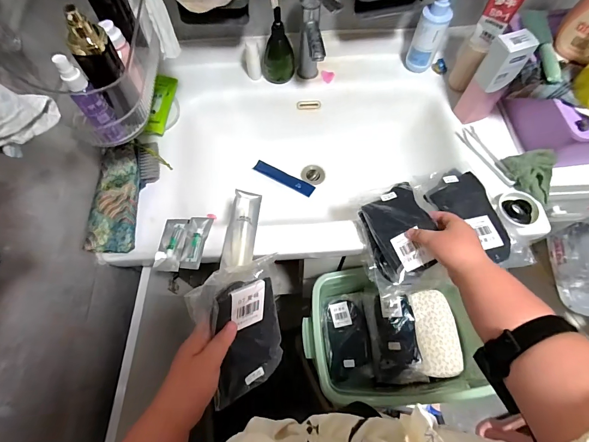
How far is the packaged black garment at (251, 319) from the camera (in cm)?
38.0
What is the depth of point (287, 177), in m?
0.782
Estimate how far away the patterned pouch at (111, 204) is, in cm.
57.2
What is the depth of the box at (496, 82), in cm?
60.1
